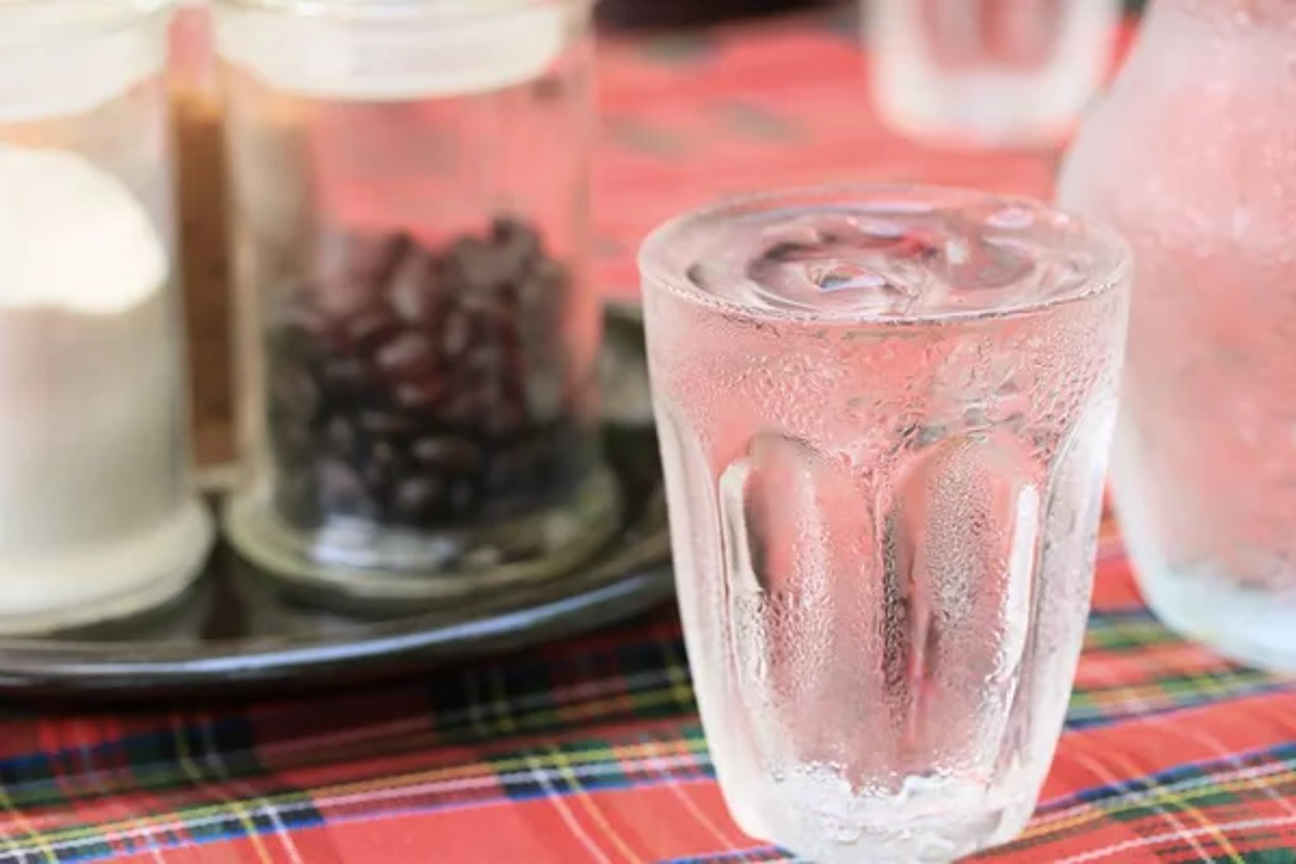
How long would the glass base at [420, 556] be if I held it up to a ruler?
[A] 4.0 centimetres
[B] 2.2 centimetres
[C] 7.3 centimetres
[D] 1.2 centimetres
[C]
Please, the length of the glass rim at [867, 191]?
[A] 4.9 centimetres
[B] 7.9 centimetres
[B]
